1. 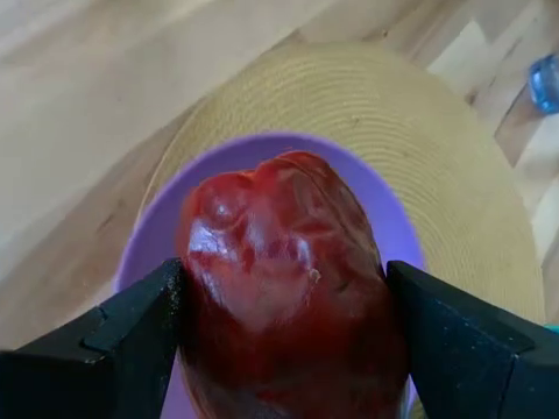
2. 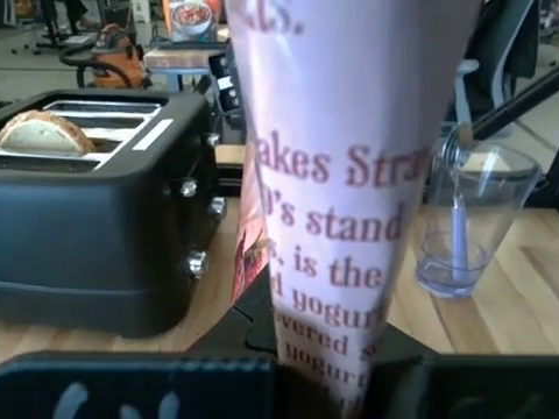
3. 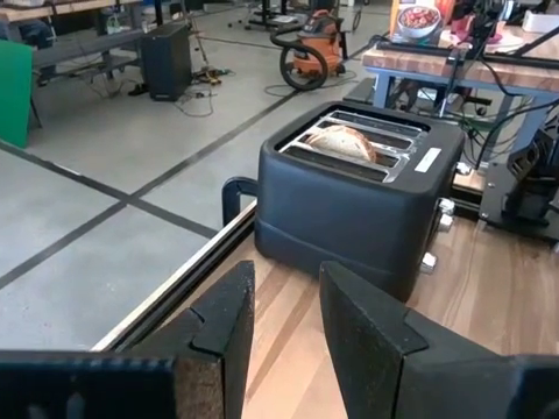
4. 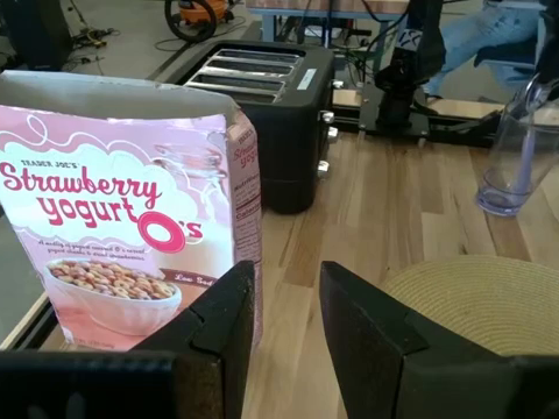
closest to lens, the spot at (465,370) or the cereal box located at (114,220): The spot at (465,370)
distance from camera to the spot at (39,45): 312.4 centimetres
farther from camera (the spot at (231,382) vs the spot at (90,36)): The spot at (90,36)
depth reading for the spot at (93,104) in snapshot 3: 346.7 centimetres
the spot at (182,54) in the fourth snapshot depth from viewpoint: 346.7 centimetres
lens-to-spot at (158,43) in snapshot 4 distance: 367.5 centimetres
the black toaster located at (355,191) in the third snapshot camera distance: 41.8 centimetres
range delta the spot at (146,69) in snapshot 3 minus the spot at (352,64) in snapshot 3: -69.9 centimetres
